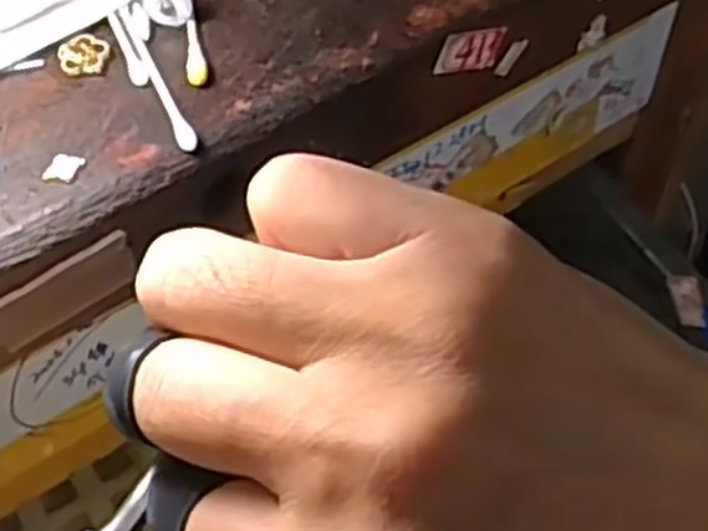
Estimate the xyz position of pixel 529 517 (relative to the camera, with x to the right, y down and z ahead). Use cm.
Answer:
(2.7, 3.8, 16.0)

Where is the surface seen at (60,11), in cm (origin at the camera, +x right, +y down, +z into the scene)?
(-8.6, -7.4, 28.0)

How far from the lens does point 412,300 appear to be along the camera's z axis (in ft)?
0.538

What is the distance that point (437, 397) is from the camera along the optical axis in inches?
6.14

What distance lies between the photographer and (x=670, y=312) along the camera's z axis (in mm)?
451

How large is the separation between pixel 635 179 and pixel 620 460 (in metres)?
0.331

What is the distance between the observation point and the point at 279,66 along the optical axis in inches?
10.82

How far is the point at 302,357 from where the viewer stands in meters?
0.168

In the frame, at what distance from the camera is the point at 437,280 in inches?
6.52

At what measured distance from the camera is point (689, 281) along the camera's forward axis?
44.4 cm

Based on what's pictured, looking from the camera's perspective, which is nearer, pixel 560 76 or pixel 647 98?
pixel 560 76

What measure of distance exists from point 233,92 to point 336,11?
0.143 feet

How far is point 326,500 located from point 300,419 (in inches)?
0.50

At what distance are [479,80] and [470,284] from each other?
16.0 centimetres

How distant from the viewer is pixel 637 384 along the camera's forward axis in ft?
0.571

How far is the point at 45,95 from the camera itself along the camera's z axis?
269 mm

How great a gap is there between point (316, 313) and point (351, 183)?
26mm

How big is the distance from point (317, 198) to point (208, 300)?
1.03 inches

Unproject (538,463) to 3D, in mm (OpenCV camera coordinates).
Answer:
(28, 30, 160)
